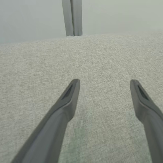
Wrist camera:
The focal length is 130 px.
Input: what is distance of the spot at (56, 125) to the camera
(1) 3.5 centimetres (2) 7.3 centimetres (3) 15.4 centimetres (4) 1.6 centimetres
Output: 2
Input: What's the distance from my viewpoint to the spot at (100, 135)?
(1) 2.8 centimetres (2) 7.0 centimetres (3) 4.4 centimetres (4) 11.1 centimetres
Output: 4
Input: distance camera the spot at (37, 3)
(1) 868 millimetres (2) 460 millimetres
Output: 2
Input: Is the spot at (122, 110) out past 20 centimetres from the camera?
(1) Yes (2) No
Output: 2
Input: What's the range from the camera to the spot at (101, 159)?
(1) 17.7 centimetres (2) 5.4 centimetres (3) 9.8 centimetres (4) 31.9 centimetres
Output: 3
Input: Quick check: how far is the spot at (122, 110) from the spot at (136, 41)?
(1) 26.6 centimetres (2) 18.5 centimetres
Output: 2
